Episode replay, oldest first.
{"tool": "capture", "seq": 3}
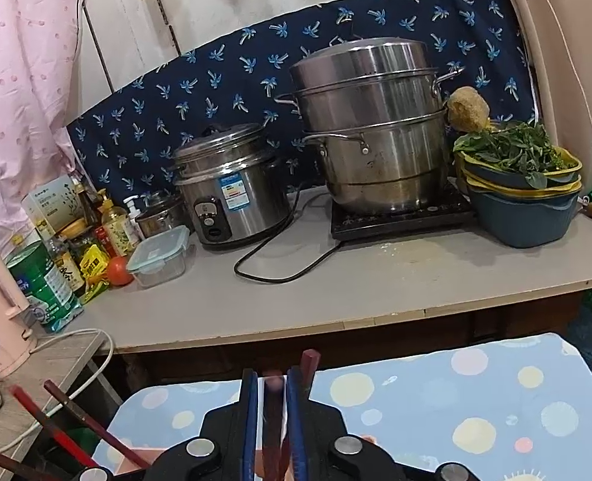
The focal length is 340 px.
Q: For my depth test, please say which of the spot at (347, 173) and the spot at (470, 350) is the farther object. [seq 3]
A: the spot at (347, 173)
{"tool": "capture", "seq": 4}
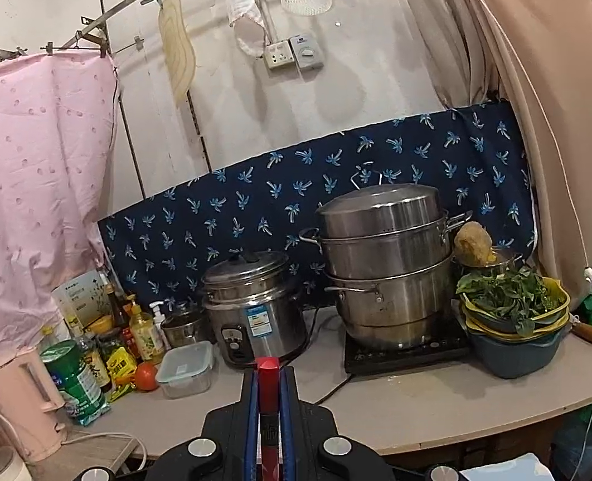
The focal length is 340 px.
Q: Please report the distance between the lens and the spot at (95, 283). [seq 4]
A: about 110.0 cm
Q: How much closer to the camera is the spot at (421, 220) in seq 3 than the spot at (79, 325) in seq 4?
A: 24.9 cm
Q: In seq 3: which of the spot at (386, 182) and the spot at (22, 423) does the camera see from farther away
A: the spot at (386, 182)
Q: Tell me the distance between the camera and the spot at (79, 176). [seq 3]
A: about 107.9 cm
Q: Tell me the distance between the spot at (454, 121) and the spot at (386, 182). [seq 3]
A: about 25.4 cm
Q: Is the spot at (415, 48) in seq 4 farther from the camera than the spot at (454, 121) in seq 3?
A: yes
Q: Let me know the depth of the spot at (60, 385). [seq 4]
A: about 65.2 cm
